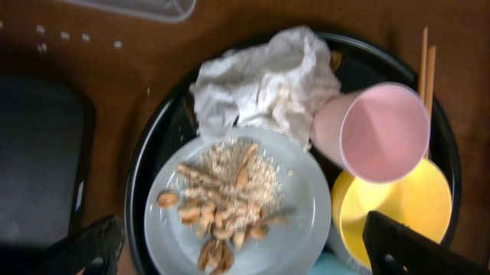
**Would you disagree or agree that, from the camera's view, the pink cup at (x=371, y=126) is not on the gripper's right?**
disagree

**Hooking the round black tray at (x=370, y=67) and towing it leftward across the picture would take it which way, toward the centre or away from the centre?**
toward the centre

**To drag the round black tray at (x=370, y=67) away from the centre of the photo, which way should it be pulled, right or left?**
right

